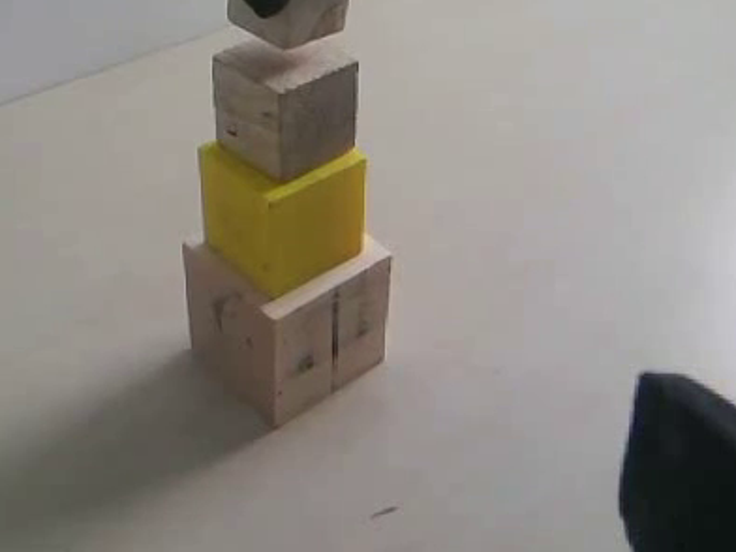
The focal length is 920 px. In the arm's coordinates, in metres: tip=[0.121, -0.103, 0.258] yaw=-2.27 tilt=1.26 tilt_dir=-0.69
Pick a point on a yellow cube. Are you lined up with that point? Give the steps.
Yellow cube: at (286, 233)
Where the gripper would land if it went straight down: below the picture
Gap right in the picture ≈ -0.001 m
Gap up in the picture ≈ 0.253 m
Picture right, in the arm's axes = (cos(yaw), sin(yaw)) = (cos(-2.27), sin(-2.27)) = (-0.644, -0.765)
Picture up, in the arm's axes = (-sin(yaw), cos(yaw)) = (0.765, -0.644)
Move = gap right · picture right + gap up · picture up = -0.001 · (-0.644, -0.765) + 0.253 · (0.765, -0.644) = (0.194, -0.162) m
New position = tip + move = (0.121, -0.103) + (0.194, -0.162) = (0.315, -0.265) m
Distance to move = √(0.194² + (-0.162)²) = 0.253 m
Lined up (within 0.02 m)? 0.253 ≥ 0.02, so no
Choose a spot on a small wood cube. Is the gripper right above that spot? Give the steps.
Small wood cube: at (286, 352)
Where the gripper would land if it went straight down: below the picture
Gap right in the picture ≈ -0.002 m
Gap up in the picture ≈ 0.235 m
Picture right, in the arm's axes = (cos(yaw), sin(yaw)) = (cos(-2.27), sin(-2.27)) = (-0.644, -0.765)
Picture up, in the arm's axes = (-sin(yaw), cos(yaw)) = (0.765, -0.644)
Move = gap right · picture right + gap up · picture up = -0.002 · (-0.644, -0.765) + 0.235 · (0.765, -0.644) = (0.181, -0.150) m
New position = tip + move = (0.121, -0.103) + (0.181, -0.150) = (0.302, -0.253) m
Distance to move = √(0.181² + (-0.150)²) = 0.235 m
Lined up (within 0.02 m)? 0.235 ≥ 0.02, so no
